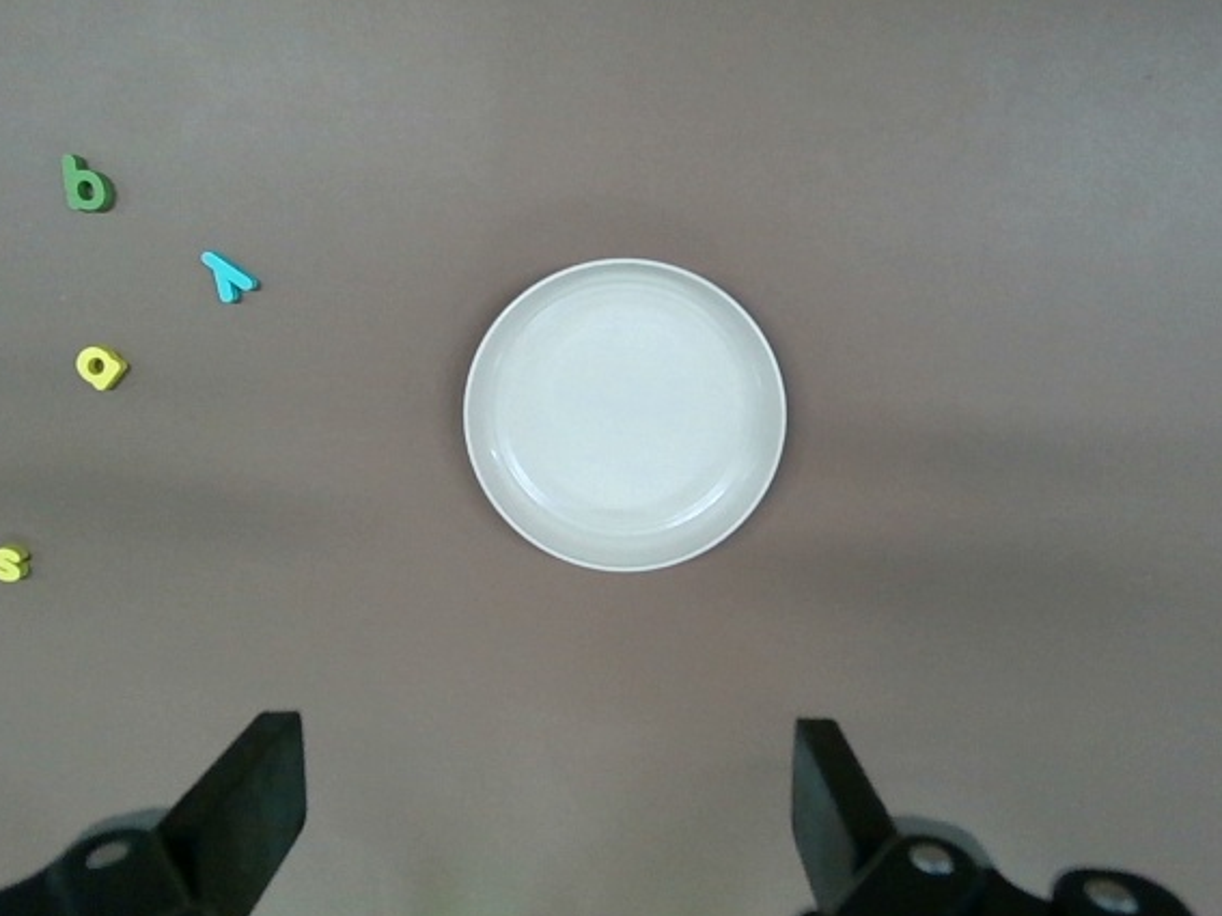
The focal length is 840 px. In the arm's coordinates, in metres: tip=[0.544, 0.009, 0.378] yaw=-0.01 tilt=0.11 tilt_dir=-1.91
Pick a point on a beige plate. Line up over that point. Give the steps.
Beige plate: pixel (623, 414)
Spot straight below the gripper: (609, 396)
Offset right in the picture: about 0.009 m
Offset up in the picture: about -0.012 m
Picture right, in the arm's axes = (cos(yaw), sin(yaw)) = (cos(-0.01), sin(-0.01)) = (1.000, -0.010)
Picture up, in the arm's axes = (-sin(yaw), cos(yaw)) = (0.010, 1.000)
Move = offset right * picture right + offset up * picture up = 0.009 * (1.000, -0.010) + (-0.012) * (0.010, 1.000) = (0.009, -0.012) m
New position = tip + move = (0.544, 0.009) + (0.009, -0.012) = (0.553, -0.003) m
Length of the move = sqrt(0.009^2 + (-0.012)^2) = 0.015 m
Lined up before the move (within 0.02 m)? 0.015 < 0.02, so yes
